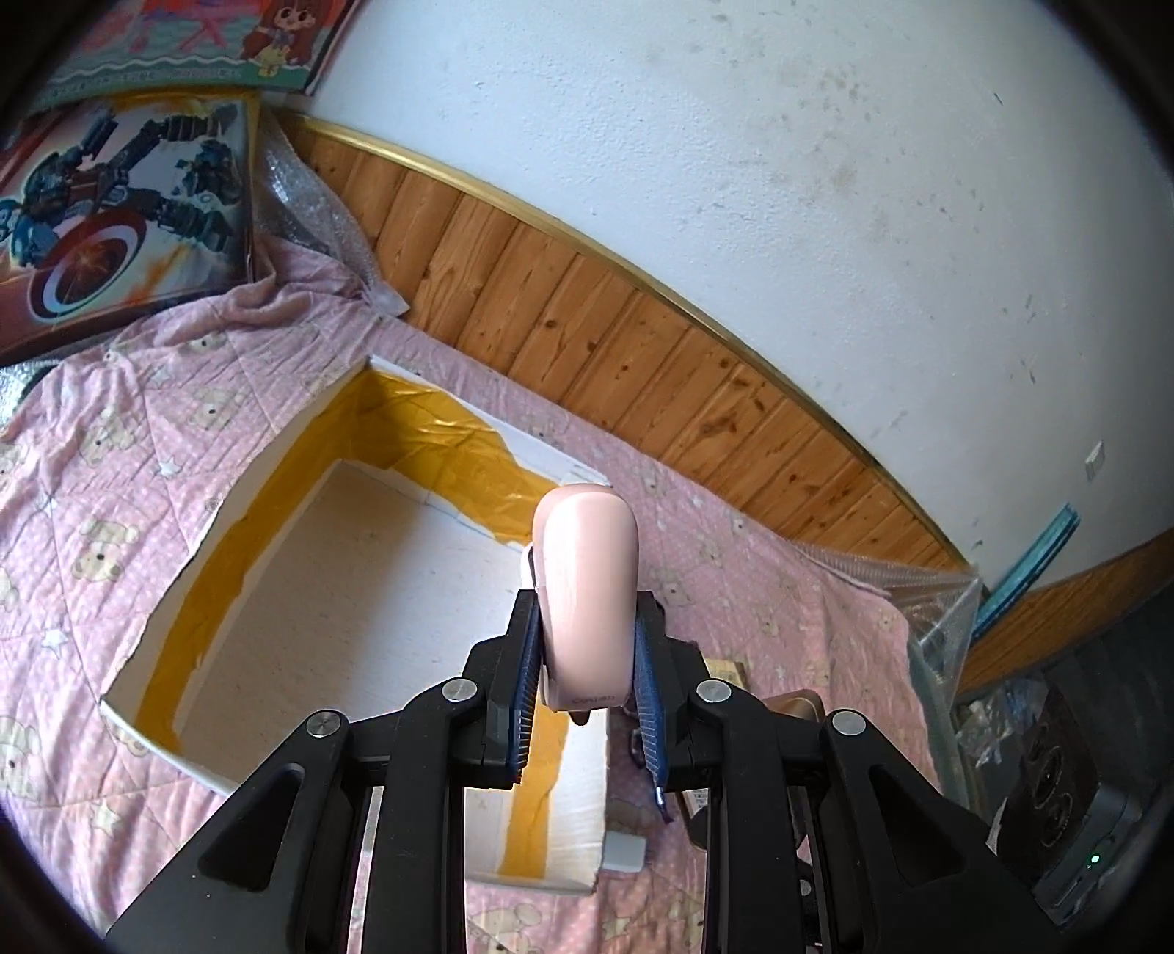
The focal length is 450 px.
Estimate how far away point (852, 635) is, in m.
0.693
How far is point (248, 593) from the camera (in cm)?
24.7
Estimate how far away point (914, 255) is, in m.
0.469
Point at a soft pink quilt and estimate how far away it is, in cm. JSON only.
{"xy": [238, 372], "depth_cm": 36.3}
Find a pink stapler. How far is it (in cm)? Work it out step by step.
Location: (580, 558)
Endpoints: (539, 601), (634, 605)
Apparent span = √((634 - 539)² + (605 - 601)²) = 95 px
Physical span ≈ 2.3 cm
Distance from the camera = focal length · physical span / apparent span = 450 · 2.3 / 95 = 10.9 cm
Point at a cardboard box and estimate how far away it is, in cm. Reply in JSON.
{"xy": [360, 555], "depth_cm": 33.1}
